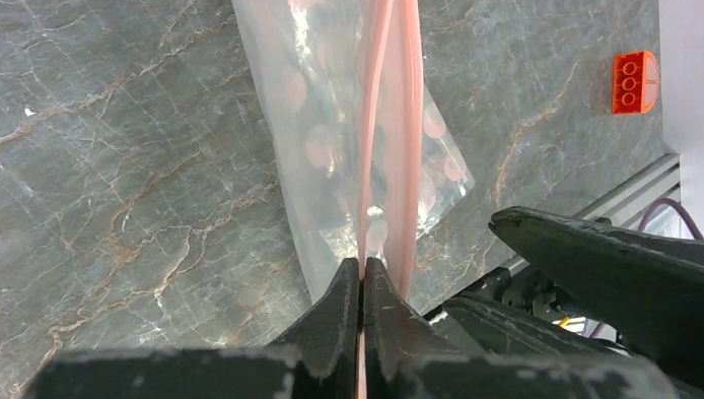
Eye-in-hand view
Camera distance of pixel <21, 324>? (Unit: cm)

20.7 cm

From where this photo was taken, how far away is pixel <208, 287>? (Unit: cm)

25.3 cm

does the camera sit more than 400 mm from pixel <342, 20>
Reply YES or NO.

NO

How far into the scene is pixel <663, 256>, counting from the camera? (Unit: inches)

4.1 in

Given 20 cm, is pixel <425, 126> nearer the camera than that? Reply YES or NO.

NO

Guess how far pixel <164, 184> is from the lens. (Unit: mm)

236 mm

